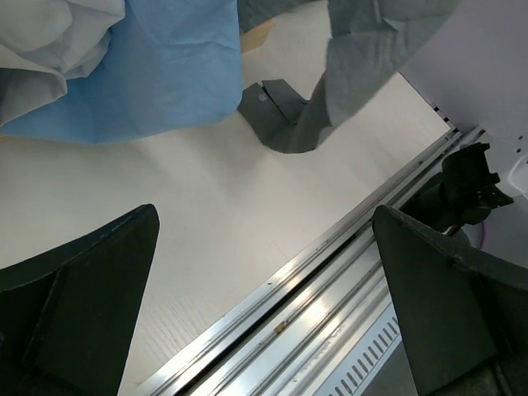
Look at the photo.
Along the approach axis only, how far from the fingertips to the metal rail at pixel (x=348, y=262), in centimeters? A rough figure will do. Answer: 15 cm more.
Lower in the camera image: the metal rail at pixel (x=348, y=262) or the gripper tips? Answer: The metal rail at pixel (x=348, y=262) is lower in the camera image.
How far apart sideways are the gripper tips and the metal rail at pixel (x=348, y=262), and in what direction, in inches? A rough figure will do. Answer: For the metal rail at pixel (x=348, y=262): 4 in right.
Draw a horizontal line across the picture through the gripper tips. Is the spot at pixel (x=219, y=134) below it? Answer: No.
